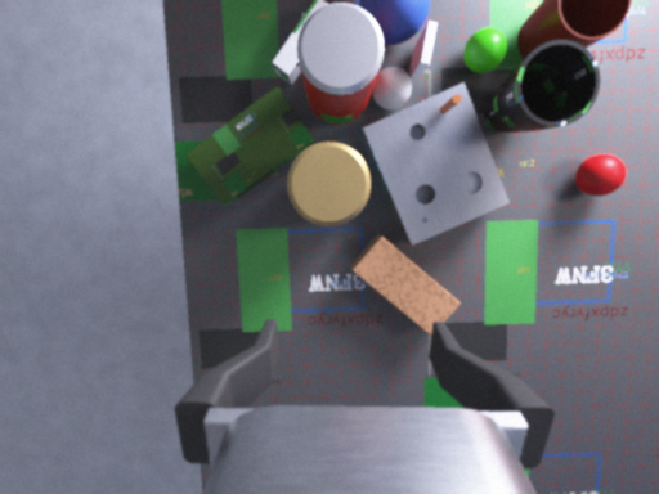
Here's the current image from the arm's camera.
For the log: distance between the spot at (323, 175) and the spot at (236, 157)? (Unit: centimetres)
13.6
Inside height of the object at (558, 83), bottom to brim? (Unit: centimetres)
9.3
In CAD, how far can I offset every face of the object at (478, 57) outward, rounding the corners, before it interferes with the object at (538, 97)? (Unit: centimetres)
1.8
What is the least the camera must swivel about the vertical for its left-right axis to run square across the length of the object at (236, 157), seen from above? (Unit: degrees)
52
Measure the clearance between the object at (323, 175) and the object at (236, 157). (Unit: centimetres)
1.7
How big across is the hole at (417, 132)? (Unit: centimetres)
1.6
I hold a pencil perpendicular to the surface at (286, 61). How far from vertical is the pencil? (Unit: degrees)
1
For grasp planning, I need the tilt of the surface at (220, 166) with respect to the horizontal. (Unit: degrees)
0
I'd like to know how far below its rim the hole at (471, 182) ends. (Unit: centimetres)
0.4
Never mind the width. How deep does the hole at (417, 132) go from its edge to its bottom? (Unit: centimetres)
1.2
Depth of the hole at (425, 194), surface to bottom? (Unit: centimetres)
2.3
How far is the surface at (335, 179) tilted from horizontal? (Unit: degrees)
0
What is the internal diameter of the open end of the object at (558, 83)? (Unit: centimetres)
6.1
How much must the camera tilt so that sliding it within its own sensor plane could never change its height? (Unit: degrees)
7
